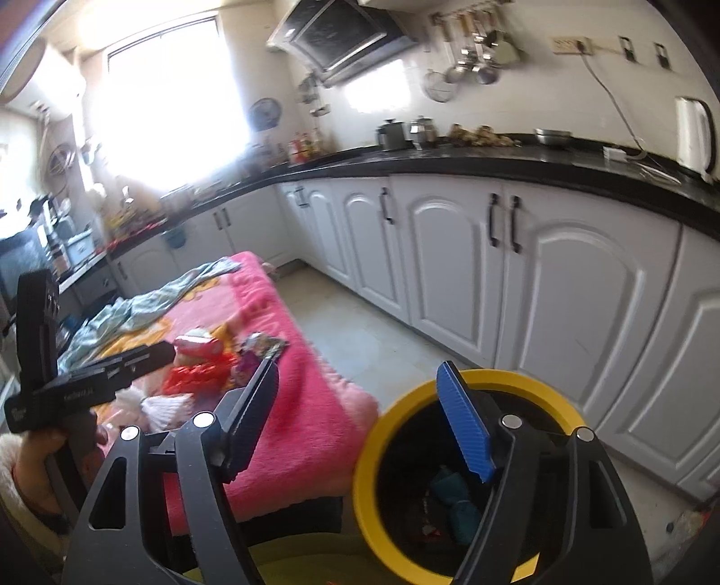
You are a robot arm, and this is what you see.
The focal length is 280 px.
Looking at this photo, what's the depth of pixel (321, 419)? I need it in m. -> 0.27 m.
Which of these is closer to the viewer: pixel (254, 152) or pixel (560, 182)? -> Pixel (560, 182).
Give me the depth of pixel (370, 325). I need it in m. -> 1.33 m.
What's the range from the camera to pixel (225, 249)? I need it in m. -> 1.70 m.
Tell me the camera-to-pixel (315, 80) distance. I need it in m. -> 1.68 m.
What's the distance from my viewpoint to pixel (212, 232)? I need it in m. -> 1.62 m.
